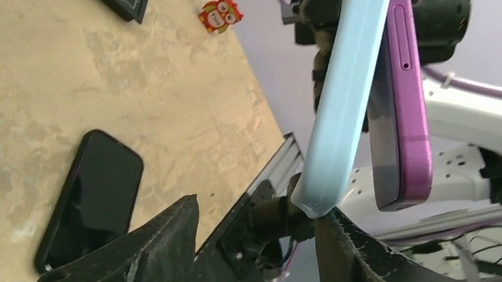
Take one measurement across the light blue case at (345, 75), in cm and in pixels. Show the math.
Real size ≈ 1.2 cm
Endpoints: (327, 71), (372, 81)
Apparent size = √((372 - 327)² + (81 - 71)²) = 46 px
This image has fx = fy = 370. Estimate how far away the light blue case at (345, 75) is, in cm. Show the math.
Depth = focal length × real size / apparent size = 370 × 1.2 / 46 = 9.7 cm
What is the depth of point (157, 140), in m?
0.463
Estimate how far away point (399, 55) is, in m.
0.097
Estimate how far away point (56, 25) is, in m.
0.382
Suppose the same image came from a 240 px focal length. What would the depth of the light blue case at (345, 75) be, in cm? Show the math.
Depth = focal length × real size / apparent size = 240 × 1.2 / 46 = 6.3 cm
